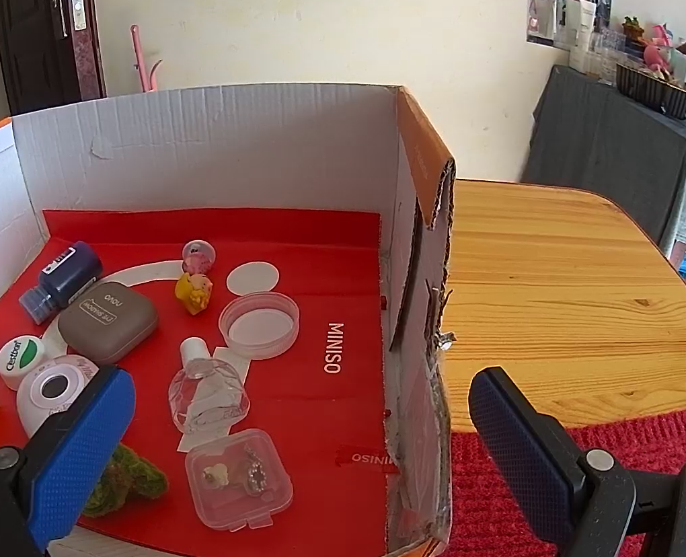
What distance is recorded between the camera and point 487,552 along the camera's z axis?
0.123m

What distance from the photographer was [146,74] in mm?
1092

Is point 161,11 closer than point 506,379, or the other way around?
point 506,379

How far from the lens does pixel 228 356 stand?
197 millimetres

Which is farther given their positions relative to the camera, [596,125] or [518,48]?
[518,48]

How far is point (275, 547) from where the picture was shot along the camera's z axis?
0.116m

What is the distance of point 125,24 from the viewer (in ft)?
3.251

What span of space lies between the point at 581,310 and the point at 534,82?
3.690ft

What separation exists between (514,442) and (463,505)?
0.076 meters

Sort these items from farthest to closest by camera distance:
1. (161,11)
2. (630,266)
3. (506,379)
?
(161,11) > (630,266) > (506,379)

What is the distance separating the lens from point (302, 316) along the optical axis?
0.725 ft

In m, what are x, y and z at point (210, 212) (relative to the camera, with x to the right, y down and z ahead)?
(-0.086, -0.043, 0.258)

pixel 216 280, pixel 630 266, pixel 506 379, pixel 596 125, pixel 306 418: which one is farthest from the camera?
pixel 596 125

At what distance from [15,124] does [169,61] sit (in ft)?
3.536

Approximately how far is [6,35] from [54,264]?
1.398m

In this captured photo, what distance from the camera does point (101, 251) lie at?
10.33 inches

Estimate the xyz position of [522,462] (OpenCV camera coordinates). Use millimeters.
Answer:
(41, 41, 80)

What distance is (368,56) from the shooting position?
3.535ft

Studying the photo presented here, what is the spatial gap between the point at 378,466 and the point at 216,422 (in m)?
0.071

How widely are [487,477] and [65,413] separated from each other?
0.497 feet

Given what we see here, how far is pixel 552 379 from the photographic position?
0.196 m

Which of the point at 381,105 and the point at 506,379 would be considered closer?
the point at 506,379

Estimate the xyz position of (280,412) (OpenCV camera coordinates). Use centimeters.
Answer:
(-2.6, 5.7, 17.0)
